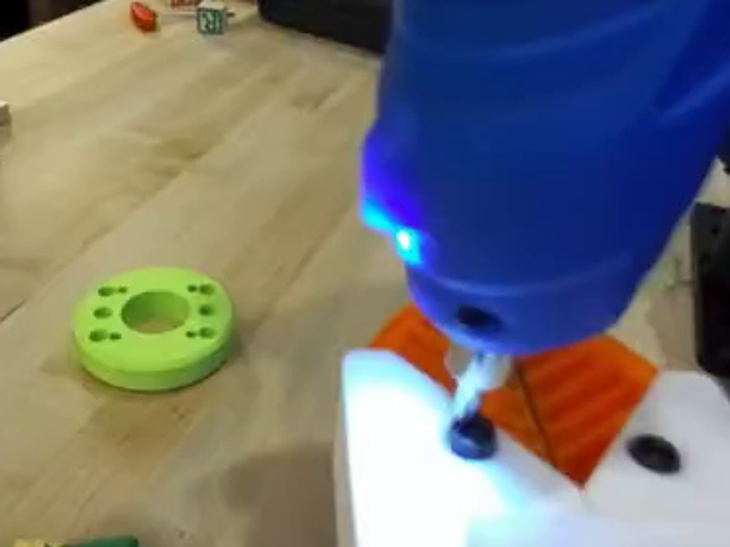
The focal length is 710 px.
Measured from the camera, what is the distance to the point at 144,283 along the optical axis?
41.0 centimetres

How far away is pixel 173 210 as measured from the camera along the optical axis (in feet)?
1.678

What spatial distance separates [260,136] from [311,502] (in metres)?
0.375

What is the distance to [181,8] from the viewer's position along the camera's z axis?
890 millimetres

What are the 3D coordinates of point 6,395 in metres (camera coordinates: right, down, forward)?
(-0.185, 0.063, 0.358)

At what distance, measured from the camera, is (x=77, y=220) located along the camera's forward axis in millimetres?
489

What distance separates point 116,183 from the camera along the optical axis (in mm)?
536

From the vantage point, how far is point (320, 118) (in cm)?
66.3

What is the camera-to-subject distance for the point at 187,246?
0.480 m

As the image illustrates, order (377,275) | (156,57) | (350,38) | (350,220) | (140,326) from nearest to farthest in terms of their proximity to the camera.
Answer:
1. (140,326)
2. (377,275)
3. (350,220)
4. (156,57)
5. (350,38)

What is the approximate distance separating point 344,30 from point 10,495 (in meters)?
0.647

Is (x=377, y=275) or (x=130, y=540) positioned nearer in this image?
(x=130, y=540)

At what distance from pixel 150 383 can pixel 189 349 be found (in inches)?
1.03

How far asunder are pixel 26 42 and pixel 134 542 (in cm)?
65.3

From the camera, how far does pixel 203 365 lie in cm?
37.5

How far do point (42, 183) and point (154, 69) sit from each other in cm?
24.5

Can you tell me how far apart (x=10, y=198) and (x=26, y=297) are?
4.77 inches

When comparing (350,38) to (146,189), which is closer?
(146,189)

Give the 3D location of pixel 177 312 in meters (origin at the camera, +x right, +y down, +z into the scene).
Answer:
(-0.109, 0.023, 0.407)

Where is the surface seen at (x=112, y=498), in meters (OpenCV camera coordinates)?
(-0.114, 0.102, 0.318)

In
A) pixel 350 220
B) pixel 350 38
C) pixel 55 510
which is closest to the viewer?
pixel 55 510

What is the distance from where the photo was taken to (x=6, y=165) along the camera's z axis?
0.538 metres
